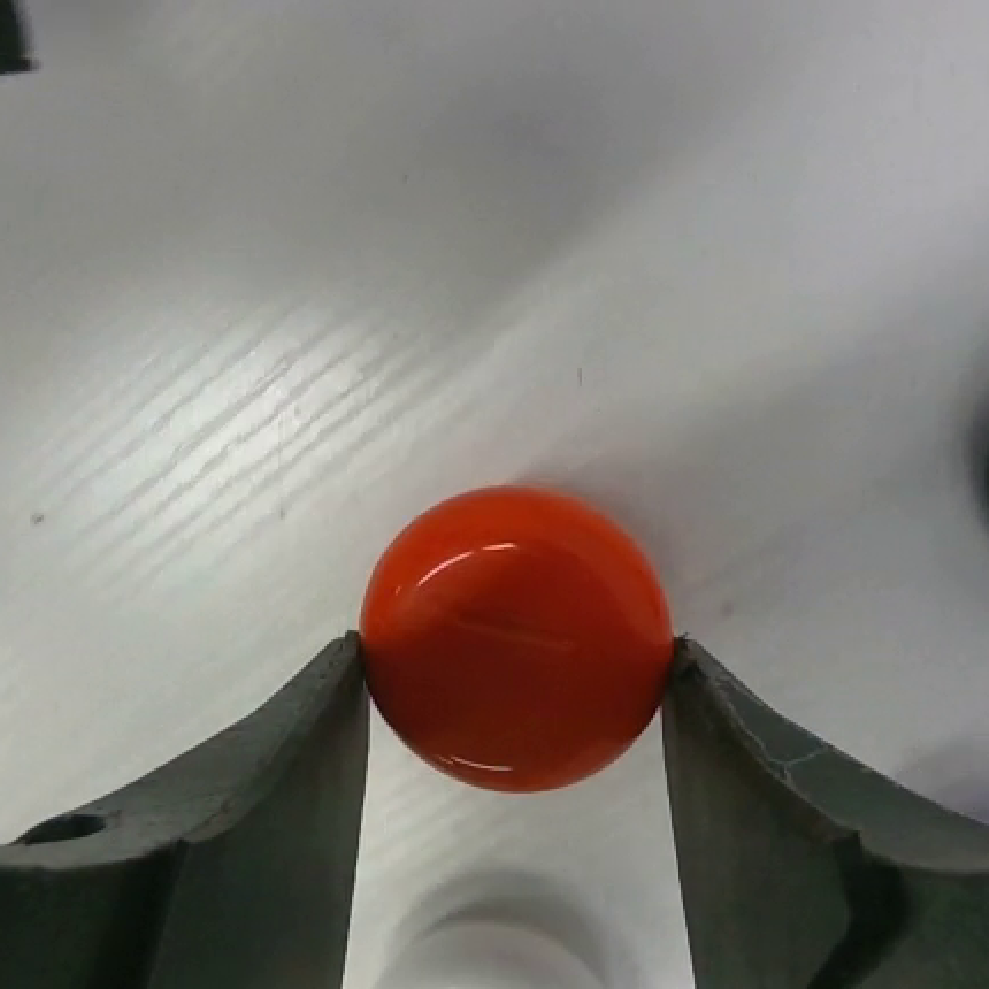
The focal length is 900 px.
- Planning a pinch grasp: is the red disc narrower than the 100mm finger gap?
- Yes
